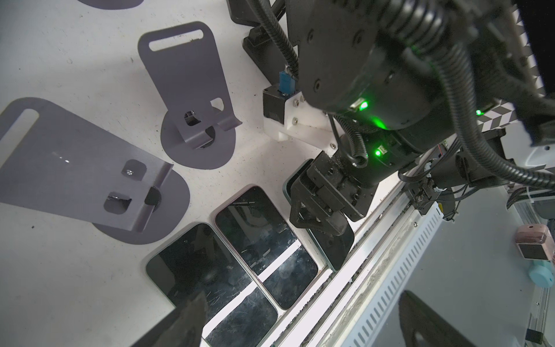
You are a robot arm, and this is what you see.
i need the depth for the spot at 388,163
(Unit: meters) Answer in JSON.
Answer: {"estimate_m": 0.150}
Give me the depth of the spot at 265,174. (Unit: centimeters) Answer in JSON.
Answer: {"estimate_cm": 27.9}
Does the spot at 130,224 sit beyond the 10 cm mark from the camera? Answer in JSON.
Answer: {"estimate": true}
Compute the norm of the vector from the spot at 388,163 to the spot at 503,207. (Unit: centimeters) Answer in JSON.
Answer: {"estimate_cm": 70.6}
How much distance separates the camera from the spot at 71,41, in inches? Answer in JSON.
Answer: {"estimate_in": 8.4}
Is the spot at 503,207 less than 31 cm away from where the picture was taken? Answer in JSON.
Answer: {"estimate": false}
